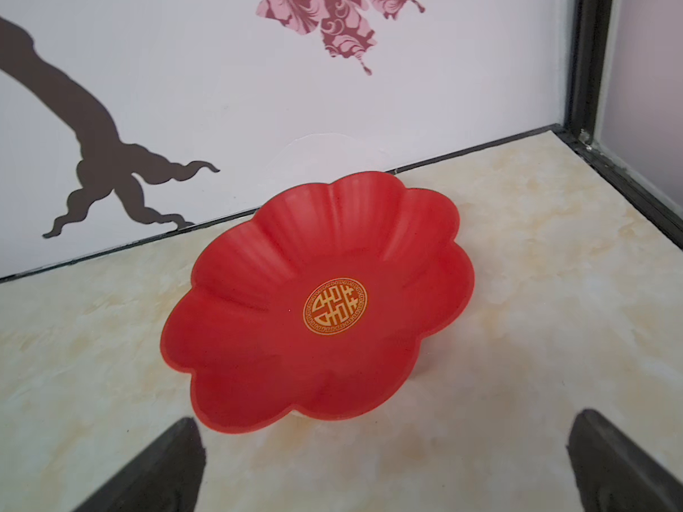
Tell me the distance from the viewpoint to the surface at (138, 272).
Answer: about 48.6 centimetres
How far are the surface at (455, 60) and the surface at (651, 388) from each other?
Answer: about 38.5 centimetres
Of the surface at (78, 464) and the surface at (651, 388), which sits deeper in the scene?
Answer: the surface at (78, 464)
